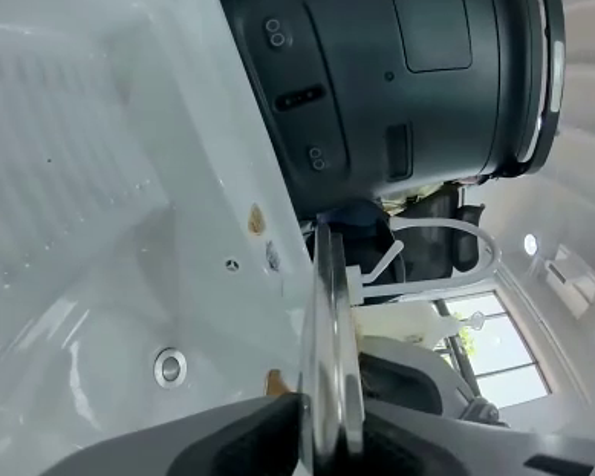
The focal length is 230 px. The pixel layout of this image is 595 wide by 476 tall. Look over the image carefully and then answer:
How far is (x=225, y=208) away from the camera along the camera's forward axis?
0.818 ft

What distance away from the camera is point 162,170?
222 millimetres

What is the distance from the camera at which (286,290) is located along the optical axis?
32.6 cm

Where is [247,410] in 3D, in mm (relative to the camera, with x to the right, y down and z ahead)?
(-22, 69, 76)

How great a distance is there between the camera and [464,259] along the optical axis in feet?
3.15

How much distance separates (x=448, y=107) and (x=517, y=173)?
0.771ft

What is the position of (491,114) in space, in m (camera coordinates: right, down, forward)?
(0.371, -0.262, 0.354)

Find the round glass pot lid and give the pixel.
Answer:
(328, 354)

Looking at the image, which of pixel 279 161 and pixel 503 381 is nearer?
pixel 279 161

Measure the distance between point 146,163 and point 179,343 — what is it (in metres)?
0.24

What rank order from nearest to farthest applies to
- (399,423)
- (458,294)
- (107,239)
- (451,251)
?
1. (399,423)
2. (107,239)
3. (451,251)
4. (458,294)

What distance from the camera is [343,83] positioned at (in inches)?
14.56

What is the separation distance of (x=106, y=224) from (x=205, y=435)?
198mm

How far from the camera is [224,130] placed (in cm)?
25.1

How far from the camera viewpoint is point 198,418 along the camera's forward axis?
68 millimetres

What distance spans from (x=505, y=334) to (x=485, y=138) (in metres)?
6.34

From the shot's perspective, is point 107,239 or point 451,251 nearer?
point 107,239

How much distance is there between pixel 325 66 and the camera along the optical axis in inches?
14.02
